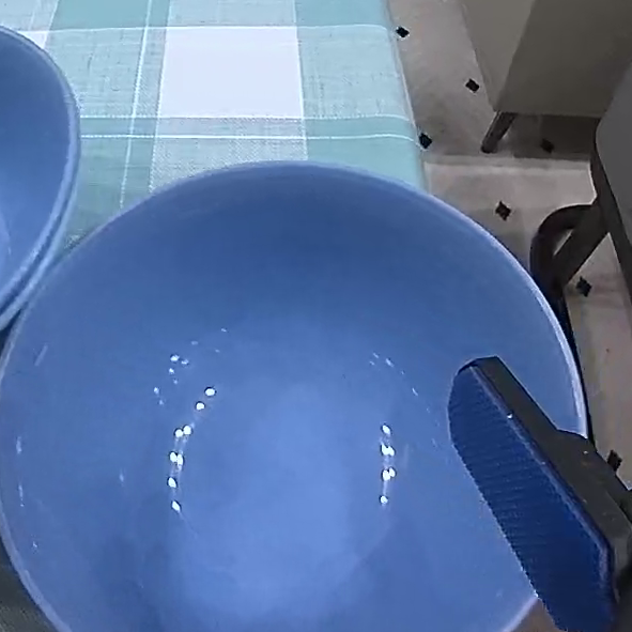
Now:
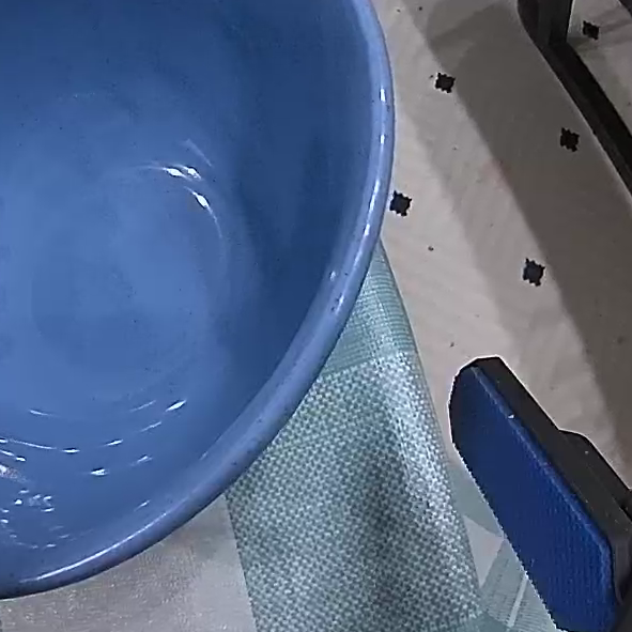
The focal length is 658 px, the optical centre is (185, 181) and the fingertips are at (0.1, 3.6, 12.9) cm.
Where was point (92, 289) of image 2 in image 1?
[256, 484]
